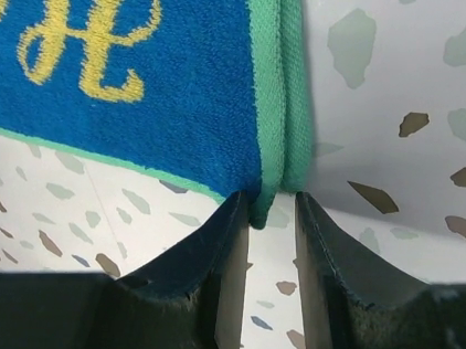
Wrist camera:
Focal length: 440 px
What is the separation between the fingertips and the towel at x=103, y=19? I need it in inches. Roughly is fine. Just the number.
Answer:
3
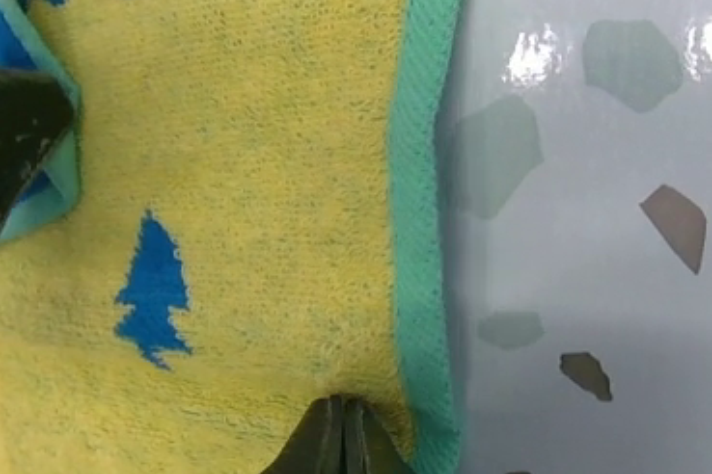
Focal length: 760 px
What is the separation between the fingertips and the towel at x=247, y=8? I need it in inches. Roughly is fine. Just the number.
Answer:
3
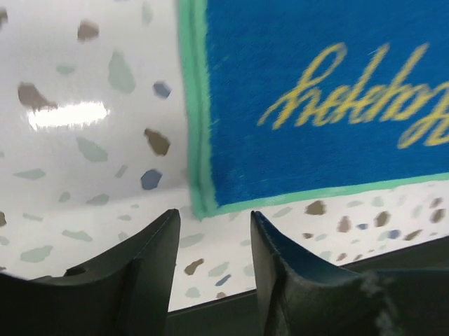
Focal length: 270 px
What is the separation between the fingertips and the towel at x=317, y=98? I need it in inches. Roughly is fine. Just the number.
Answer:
4
